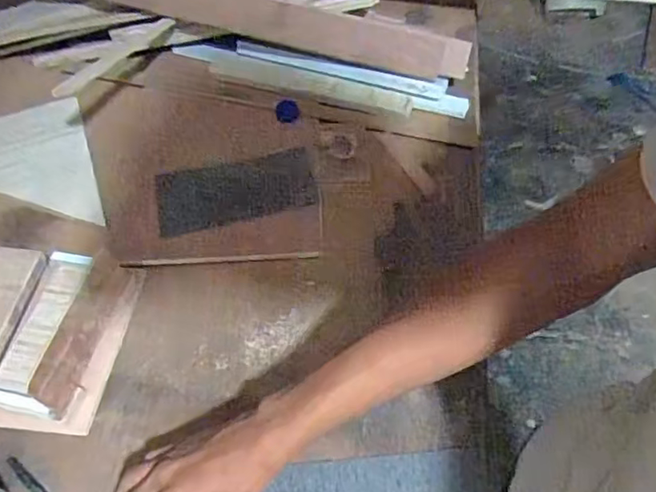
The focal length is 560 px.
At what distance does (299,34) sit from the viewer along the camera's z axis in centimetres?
75.9

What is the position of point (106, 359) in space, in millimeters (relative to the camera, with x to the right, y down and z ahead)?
(-225, 116, 578)

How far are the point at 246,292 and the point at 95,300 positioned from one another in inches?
6.08

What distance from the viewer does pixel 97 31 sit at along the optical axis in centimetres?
85.6

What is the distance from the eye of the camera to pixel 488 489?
0.49m

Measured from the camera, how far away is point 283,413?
0.42 m

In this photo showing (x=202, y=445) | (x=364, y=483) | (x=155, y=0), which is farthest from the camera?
(x=155, y=0)

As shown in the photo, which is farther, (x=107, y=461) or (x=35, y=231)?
(x=35, y=231)

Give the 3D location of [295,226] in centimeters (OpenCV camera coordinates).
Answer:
(-3.9, -2.4, 67.0)

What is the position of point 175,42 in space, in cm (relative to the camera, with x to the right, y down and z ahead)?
(-22.8, -30.6, 84.3)

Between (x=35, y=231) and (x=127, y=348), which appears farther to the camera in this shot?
(x=35, y=231)

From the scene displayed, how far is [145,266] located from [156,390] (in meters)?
0.15

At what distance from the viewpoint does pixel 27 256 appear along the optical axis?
2.022 feet

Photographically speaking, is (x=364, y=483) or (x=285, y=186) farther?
(x=285, y=186)

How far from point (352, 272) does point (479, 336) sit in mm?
258

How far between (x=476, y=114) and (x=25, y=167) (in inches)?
24.61

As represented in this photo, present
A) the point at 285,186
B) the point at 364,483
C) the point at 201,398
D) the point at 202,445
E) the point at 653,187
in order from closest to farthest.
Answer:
the point at 653,187
the point at 202,445
the point at 364,483
the point at 201,398
the point at 285,186

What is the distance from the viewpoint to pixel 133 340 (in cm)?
59.5

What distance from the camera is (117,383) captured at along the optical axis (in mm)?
571

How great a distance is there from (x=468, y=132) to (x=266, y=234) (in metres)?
0.31

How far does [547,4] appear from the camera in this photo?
85.4 centimetres

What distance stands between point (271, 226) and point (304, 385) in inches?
11.12

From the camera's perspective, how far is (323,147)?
73.5 centimetres
